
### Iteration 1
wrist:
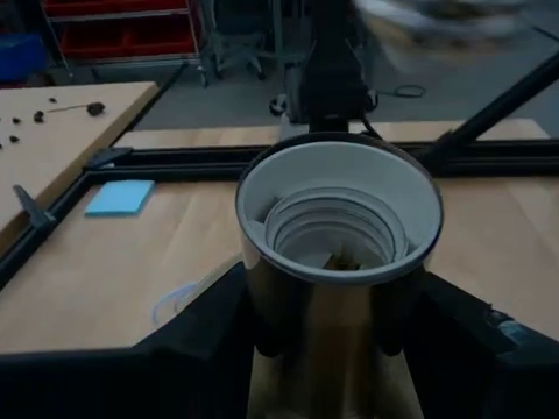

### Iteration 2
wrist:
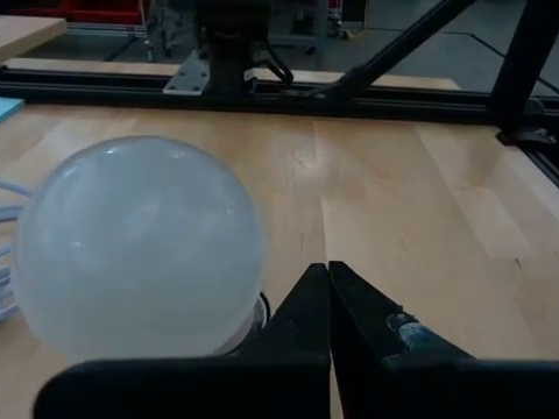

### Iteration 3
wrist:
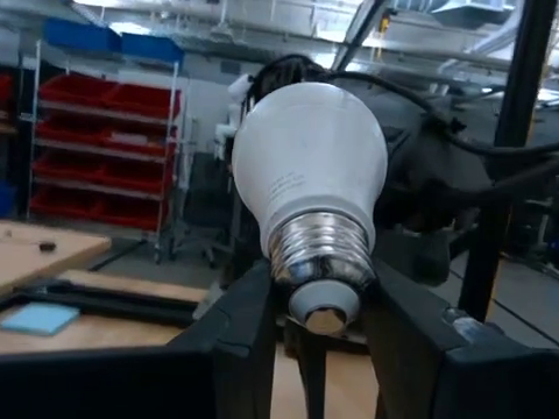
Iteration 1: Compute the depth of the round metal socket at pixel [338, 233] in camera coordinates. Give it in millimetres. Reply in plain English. From the lens, the round metal socket at pixel [338, 233] is about 92 mm away.
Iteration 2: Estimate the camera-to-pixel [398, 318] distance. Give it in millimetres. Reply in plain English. Looking through the camera, pixel [398, 318] is about 70 mm away.
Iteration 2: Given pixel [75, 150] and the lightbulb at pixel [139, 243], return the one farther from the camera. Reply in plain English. Comparing the lightbulb at pixel [139, 243] and pixel [75, 150], the more distant object is pixel [75, 150].
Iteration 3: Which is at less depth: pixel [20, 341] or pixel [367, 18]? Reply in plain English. The nearer to the camera, of pixel [20, 341] and pixel [367, 18], is pixel [20, 341].
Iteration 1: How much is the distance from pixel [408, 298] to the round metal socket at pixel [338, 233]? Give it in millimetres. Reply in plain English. Going straight from pixel [408, 298] to the round metal socket at pixel [338, 233] covers 26 mm.
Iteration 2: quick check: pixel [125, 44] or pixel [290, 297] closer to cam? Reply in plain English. Of the two, pixel [125, 44] and pixel [290, 297], the one nearest the camera is pixel [290, 297].
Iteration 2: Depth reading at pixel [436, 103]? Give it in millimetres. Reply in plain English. From the lens, pixel [436, 103] is about 492 mm away.
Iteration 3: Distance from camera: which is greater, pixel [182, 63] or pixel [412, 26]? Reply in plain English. Comparing pixel [412, 26] and pixel [182, 63], the more distant object is pixel [412, 26].
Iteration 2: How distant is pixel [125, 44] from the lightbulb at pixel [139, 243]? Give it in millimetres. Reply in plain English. As the crow flies, the lightbulb at pixel [139, 243] to pixel [125, 44] is 3466 mm.
